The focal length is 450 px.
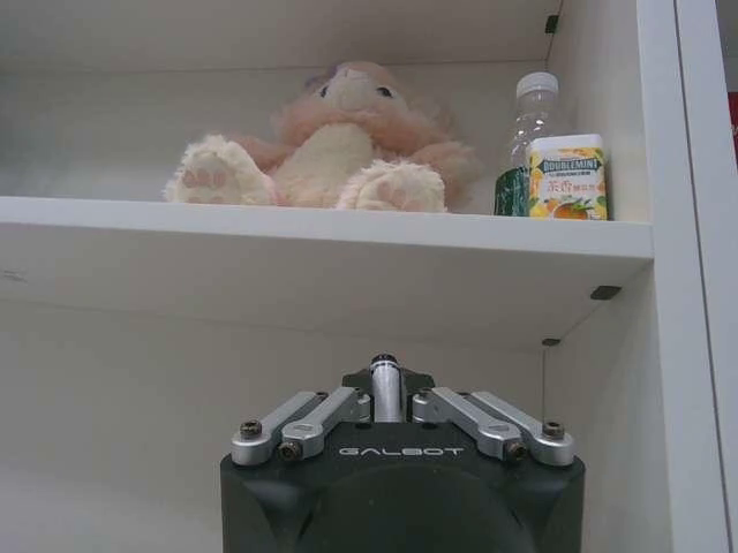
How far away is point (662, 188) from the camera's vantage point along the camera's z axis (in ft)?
0.684

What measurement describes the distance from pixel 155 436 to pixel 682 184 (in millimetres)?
483

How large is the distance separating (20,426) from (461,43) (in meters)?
0.652

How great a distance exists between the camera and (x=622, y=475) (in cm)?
21.6

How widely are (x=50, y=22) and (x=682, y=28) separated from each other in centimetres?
68.4

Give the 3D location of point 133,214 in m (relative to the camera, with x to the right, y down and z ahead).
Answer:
(-0.130, -0.037, 0.253)

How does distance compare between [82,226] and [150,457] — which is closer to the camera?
[82,226]

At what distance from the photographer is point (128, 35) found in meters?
0.569

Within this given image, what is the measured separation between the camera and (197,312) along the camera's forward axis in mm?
453

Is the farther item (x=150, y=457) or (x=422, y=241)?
(x=150, y=457)

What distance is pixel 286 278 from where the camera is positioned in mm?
299

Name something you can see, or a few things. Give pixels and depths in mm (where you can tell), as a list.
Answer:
- carton (567,176): 266 mm
- thin pen (386,373)

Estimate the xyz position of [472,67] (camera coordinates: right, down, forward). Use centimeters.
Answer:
(12.9, -25.5, 53.6)

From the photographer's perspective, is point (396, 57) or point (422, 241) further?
point (396, 57)

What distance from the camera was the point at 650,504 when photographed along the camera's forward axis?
0.607 feet

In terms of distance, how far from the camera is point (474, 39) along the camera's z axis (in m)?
0.510

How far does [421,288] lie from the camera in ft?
0.929

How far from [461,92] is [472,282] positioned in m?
0.349
